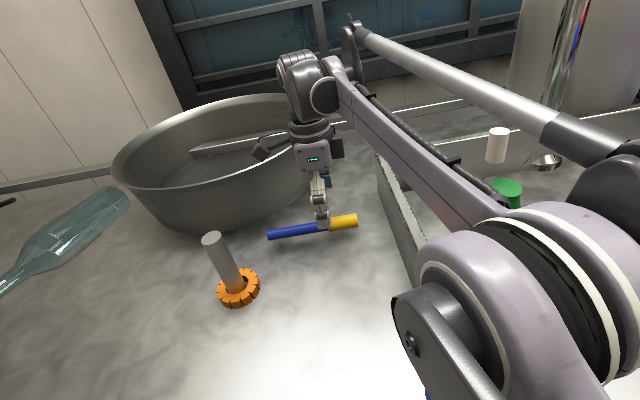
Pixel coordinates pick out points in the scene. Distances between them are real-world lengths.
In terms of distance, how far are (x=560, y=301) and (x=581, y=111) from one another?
2.660ft

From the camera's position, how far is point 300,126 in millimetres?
457

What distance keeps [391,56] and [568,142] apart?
0.17 metres

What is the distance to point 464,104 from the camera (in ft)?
3.04

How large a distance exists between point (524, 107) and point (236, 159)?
84.7 cm

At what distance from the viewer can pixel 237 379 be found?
418 mm

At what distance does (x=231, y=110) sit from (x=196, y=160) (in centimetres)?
18.9

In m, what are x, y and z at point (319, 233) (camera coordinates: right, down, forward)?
(-0.001, 0.066, 0.620)

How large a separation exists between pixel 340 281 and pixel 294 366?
0.15 m

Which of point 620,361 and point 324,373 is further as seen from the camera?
point 324,373

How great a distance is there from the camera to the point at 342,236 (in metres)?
0.60

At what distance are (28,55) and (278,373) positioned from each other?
1189 millimetres

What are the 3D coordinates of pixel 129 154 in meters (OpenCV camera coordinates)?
(-0.478, -0.114, 0.792)

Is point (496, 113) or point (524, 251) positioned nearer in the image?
point (524, 251)

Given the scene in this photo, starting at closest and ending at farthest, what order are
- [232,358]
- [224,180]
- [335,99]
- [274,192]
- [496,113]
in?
1. [496,113]
2. [335,99]
3. [232,358]
4. [224,180]
5. [274,192]

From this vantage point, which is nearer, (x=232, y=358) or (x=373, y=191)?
(x=232, y=358)

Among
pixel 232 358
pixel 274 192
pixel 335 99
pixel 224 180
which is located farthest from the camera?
pixel 274 192

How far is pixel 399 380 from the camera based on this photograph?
383 millimetres

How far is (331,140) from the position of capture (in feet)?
1.57

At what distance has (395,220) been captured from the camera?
1.737ft

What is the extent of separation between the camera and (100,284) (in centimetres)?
61.2

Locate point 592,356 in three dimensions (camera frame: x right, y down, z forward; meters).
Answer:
(0.090, 0.051, 0.104)

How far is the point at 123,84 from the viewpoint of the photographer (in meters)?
1.02
